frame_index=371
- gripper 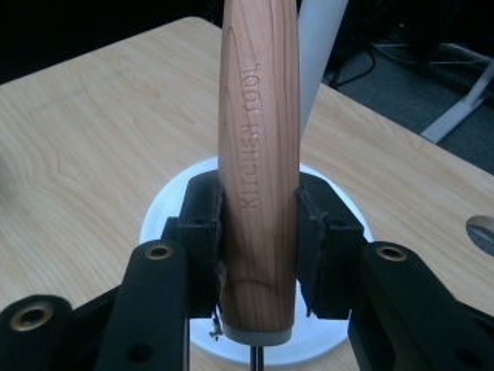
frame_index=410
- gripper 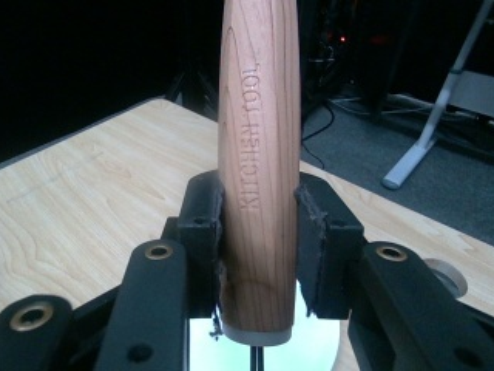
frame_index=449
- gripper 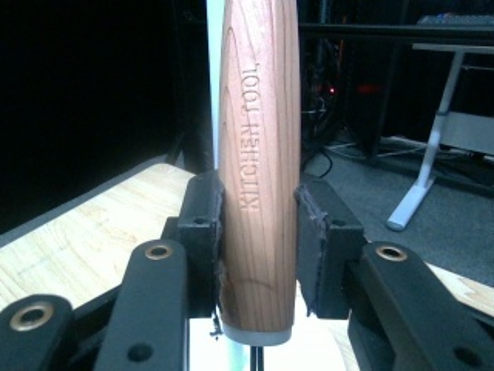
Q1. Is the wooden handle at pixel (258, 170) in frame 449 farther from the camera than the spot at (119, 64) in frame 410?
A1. no

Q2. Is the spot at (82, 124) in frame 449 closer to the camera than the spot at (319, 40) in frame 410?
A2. yes

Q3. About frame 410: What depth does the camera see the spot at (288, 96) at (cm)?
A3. 9.0 cm

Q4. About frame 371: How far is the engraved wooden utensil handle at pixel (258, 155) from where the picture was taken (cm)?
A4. 8.9 cm

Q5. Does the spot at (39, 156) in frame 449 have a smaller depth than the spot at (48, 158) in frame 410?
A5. no

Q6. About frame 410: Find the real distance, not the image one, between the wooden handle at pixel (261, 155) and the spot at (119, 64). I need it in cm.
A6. 140.9 cm

